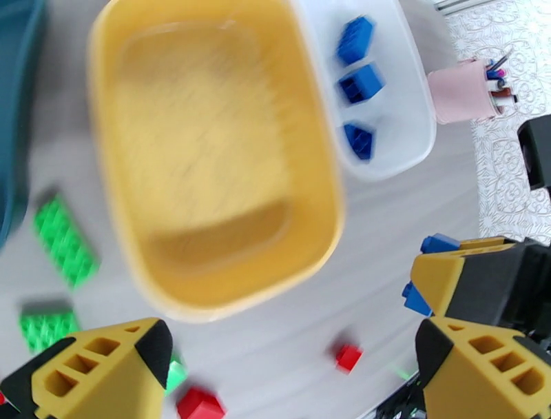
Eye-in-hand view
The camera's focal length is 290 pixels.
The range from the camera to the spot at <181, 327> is 0.229 metres.
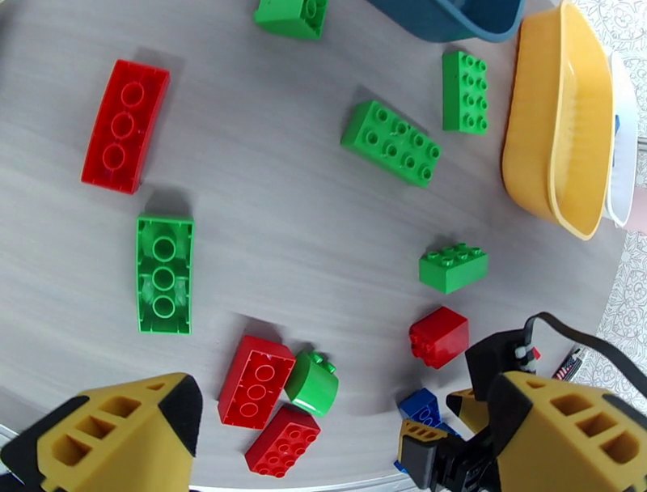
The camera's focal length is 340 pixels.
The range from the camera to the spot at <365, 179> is 0.225 metres.
